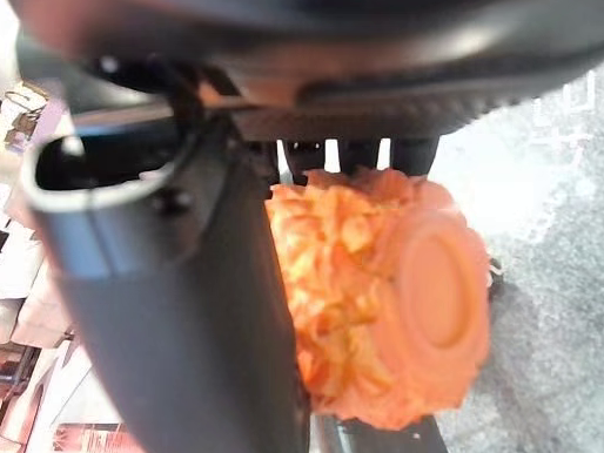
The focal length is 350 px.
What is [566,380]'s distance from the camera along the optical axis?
39.1cm

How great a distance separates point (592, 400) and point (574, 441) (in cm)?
5.0

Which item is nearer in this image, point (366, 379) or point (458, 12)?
point (458, 12)

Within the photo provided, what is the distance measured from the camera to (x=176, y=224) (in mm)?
46

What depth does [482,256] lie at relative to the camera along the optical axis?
0.323 feet

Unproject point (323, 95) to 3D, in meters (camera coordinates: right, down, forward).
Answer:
(0.003, -0.020, 0.056)

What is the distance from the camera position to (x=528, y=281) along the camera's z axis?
0.462 metres

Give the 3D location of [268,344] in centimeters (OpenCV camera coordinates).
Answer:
(-0.6, 2.1, 6.3)

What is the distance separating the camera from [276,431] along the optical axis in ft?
0.225

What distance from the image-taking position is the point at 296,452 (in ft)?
0.251

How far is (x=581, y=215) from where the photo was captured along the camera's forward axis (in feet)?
1.477

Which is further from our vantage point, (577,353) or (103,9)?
(577,353)

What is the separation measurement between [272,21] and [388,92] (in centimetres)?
2.0

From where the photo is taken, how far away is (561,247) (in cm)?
45.1

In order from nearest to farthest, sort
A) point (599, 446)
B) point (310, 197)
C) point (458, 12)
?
point (458, 12) → point (310, 197) → point (599, 446)

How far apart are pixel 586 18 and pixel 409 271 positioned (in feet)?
0.182
